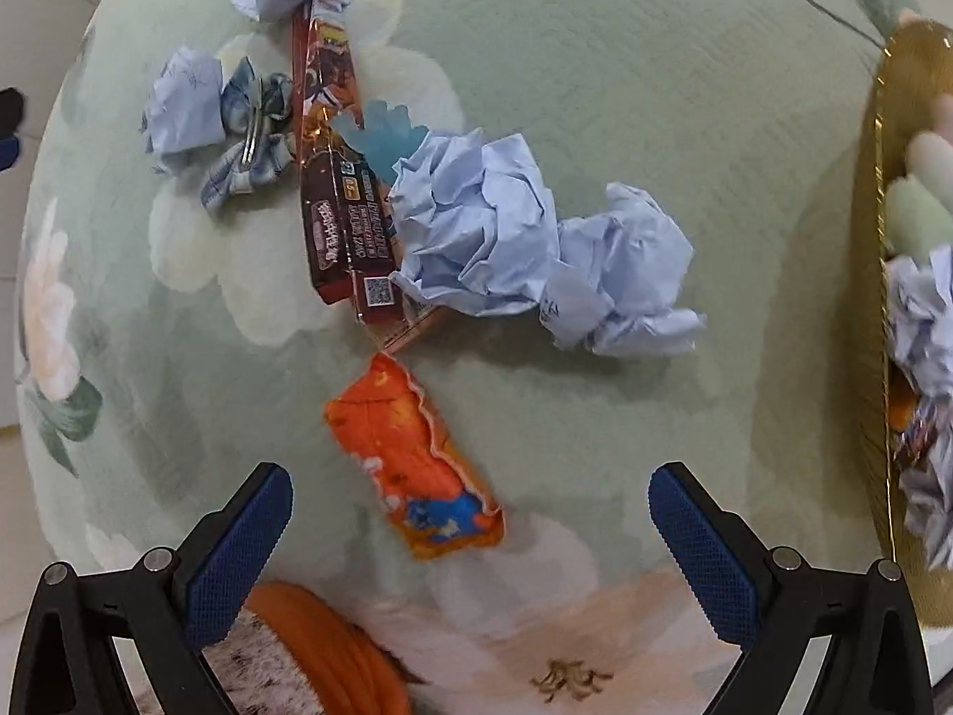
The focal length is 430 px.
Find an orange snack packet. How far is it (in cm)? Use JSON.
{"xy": [422, 463], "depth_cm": 13.4}
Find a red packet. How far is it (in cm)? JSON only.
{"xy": [338, 164], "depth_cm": 13.1}
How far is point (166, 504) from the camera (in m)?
0.194
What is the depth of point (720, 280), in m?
0.134
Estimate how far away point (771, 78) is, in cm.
12.2
